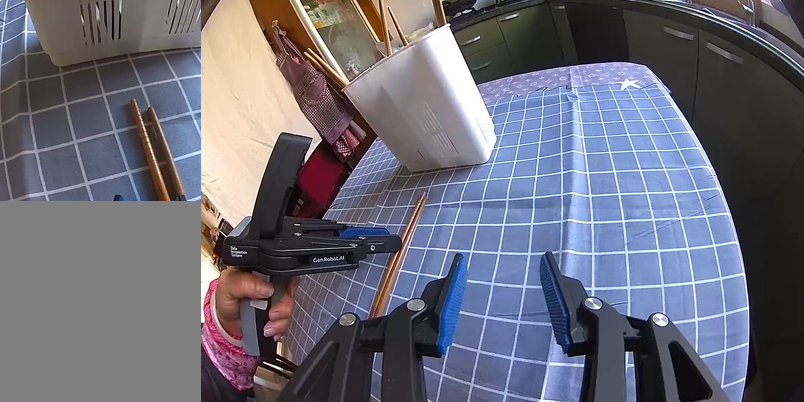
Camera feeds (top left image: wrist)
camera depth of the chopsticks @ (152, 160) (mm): 130
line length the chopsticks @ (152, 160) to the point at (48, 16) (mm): 106
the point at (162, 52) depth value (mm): 174
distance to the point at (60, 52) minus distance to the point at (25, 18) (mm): -51
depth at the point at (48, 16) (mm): 127
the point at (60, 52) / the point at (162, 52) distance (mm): 78
